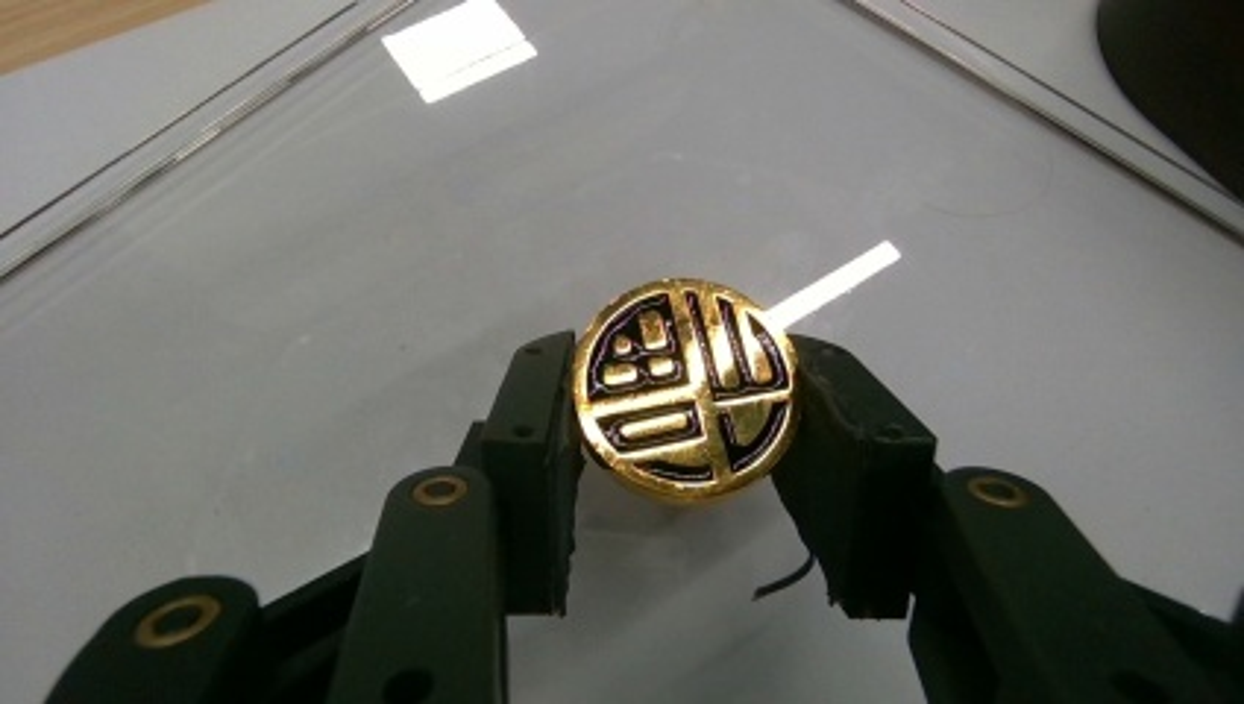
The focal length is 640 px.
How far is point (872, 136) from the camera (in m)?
0.157
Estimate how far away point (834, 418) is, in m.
0.075
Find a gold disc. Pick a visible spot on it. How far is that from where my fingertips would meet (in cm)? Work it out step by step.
Where the fingertips would meet: pixel (676, 394), depth ≈ 11.4 cm
Gold disc: pixel (685, 394), depth ≈ 8.0 cm
Ahead = object depth − fingertip depth = 8.0 − 11.4 = -3.4 cm
Right of the fingertips ≈ -0.2 cm
Down from the fingertips ≈ -0.2 cm
Distance = √(ahead² + right² + down²) = √((-3.4)² + (-0.2)² + (-0.2)²) = 3.4 cm
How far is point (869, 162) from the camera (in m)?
0.154
